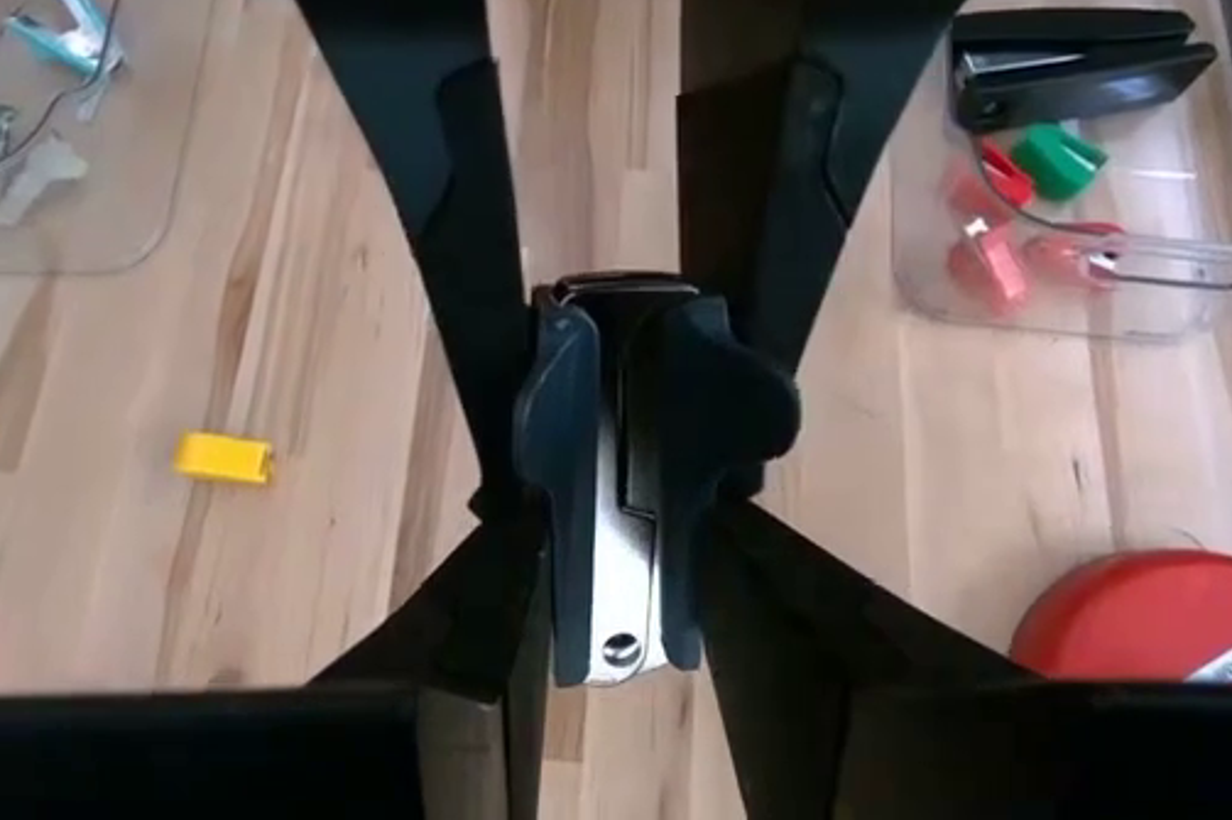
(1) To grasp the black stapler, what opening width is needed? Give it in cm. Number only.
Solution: 5.3
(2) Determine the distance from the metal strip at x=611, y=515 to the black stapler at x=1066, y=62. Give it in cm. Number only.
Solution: 41.3
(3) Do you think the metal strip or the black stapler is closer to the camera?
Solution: metal strip
